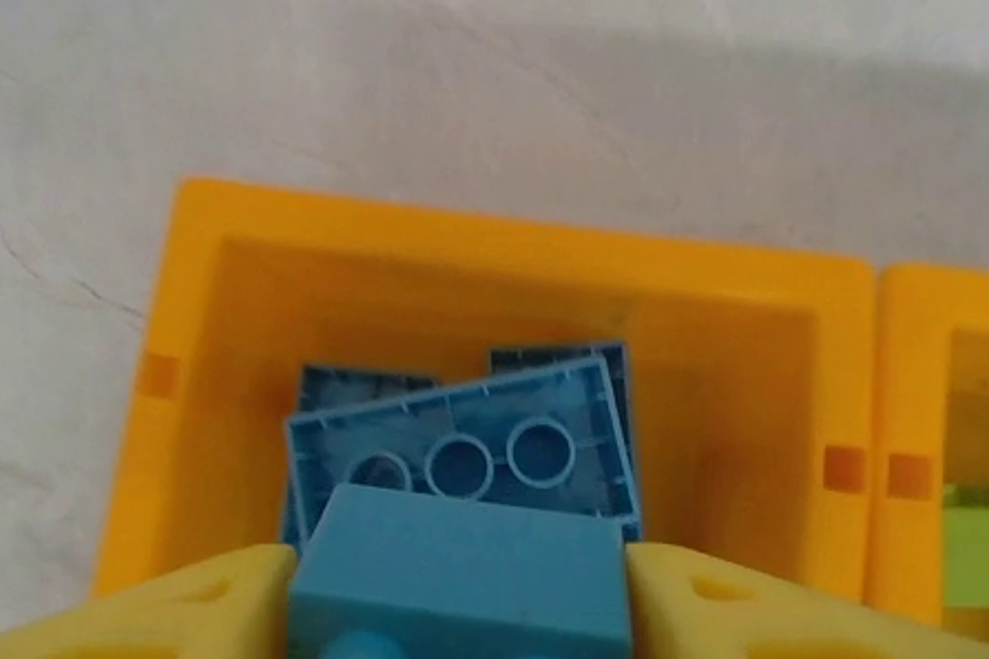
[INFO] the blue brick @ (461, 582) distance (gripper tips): 1.5 centimeters
